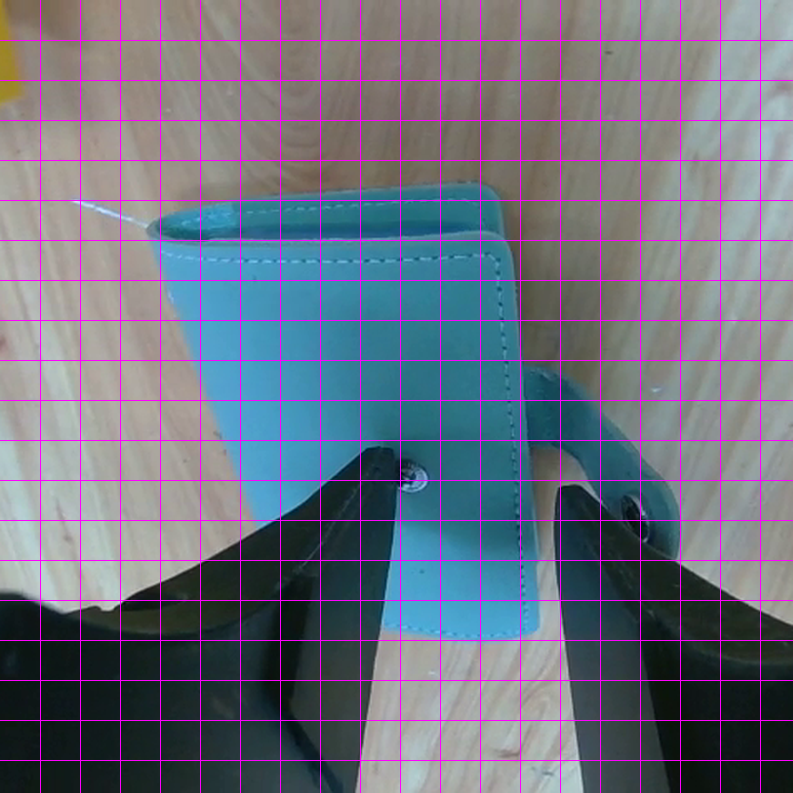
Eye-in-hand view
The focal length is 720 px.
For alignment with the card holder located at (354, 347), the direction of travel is left.
